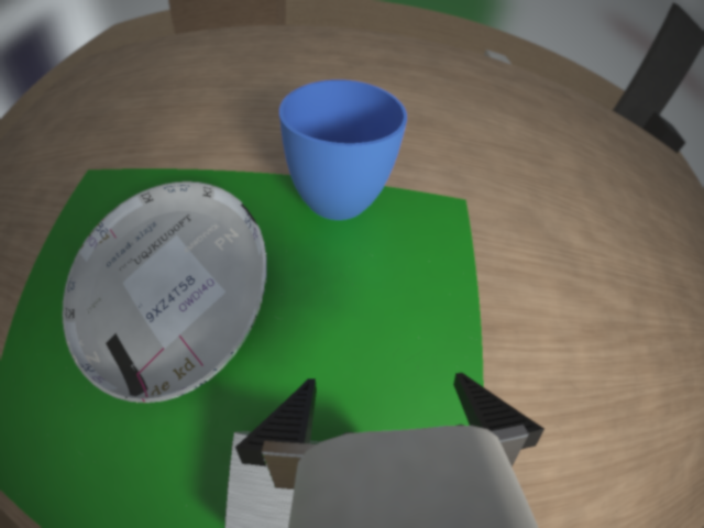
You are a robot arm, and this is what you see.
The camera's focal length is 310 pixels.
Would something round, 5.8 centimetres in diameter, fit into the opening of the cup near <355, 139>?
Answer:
yes
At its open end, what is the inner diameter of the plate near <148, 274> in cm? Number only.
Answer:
18.6
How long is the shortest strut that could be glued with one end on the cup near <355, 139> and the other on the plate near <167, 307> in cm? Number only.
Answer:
4.2
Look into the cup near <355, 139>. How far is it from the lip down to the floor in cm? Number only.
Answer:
9.1
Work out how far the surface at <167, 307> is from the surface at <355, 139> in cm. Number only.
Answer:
21.7
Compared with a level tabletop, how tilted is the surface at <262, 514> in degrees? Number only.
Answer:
0
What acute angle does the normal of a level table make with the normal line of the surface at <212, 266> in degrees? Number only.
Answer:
0
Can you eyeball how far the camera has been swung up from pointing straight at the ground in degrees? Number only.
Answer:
30
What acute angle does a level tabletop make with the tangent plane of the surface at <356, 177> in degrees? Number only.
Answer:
87
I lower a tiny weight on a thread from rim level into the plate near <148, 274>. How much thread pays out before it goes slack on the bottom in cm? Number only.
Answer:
1.9
